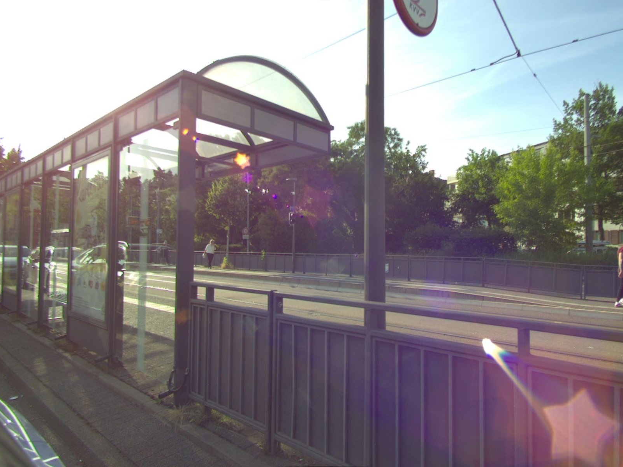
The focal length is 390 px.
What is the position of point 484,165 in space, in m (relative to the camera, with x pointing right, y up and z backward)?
(14.16, 5.37, -31.25)

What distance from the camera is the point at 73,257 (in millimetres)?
4851

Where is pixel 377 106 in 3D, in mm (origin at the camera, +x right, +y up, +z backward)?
(331, 616, -1920)

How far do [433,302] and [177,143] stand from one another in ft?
30.7

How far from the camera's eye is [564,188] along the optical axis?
22.3 meters

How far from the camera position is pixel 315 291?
13.9 meters

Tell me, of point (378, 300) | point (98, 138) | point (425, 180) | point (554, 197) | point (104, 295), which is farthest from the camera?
point (425, 180)

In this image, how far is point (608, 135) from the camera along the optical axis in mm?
33428

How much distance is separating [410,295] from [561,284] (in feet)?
14.8

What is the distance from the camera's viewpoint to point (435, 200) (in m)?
32.1

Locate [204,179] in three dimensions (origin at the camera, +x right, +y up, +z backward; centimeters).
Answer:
(-169, 83, -624)

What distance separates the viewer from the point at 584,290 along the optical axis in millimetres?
10945

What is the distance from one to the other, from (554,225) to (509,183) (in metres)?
4.20

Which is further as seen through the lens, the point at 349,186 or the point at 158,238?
the point at 158,238

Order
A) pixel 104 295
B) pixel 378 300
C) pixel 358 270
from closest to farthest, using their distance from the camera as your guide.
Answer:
pixel 104 295, pixel 378 300, pixel 358 270

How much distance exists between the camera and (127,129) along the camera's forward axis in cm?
382

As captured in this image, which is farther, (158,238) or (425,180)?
(158,238)

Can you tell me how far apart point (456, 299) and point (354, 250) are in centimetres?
2212

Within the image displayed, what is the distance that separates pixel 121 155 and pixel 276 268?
16.1 metres

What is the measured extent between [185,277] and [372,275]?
10.2 meters

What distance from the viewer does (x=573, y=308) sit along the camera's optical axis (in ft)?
29.0

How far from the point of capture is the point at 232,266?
74.2ft

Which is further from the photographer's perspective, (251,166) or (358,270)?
(358,270)
